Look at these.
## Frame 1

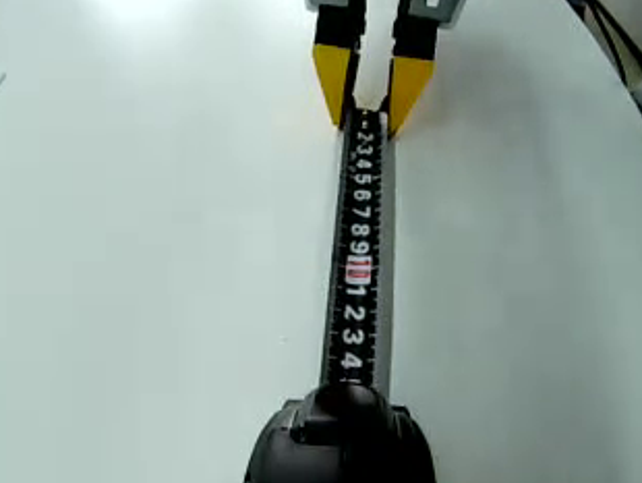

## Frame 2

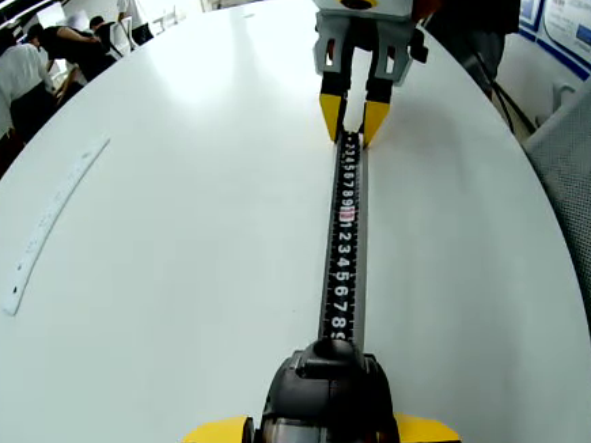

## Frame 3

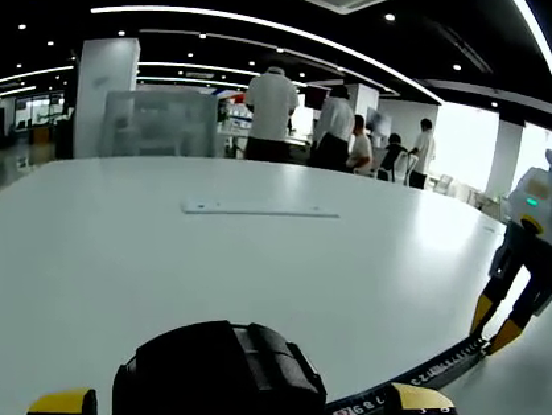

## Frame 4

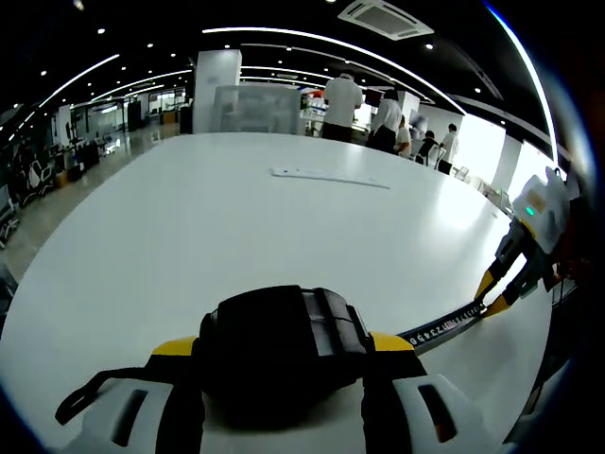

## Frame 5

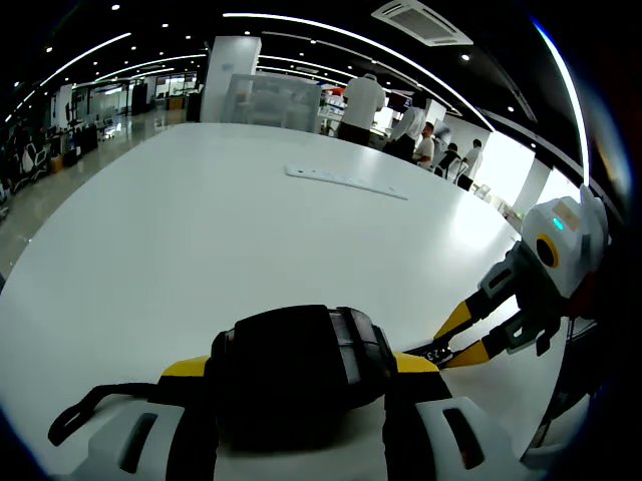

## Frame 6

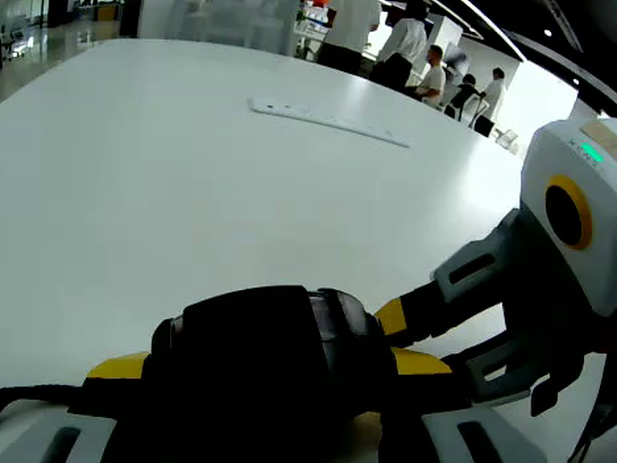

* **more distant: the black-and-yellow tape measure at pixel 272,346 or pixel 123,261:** pixel 123,261
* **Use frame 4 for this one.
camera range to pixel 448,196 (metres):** 0.50
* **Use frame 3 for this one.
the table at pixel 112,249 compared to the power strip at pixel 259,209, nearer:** table
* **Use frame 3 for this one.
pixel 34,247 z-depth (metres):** 0.24
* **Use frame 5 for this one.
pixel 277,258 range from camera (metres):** 0.21
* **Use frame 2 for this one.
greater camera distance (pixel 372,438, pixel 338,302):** pixel 338,302
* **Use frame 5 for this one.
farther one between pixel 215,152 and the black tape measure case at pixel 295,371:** pixel 215,152
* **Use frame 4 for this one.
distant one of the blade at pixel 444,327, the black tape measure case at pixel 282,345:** blade
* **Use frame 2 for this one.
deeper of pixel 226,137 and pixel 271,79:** pixel 271,79
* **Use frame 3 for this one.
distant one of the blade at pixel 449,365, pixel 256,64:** pixel 256,64
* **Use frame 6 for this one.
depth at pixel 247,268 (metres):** 0.18
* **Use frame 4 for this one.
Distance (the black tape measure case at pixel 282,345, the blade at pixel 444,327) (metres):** 0.19
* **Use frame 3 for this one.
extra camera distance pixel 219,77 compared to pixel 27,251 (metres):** 5.69
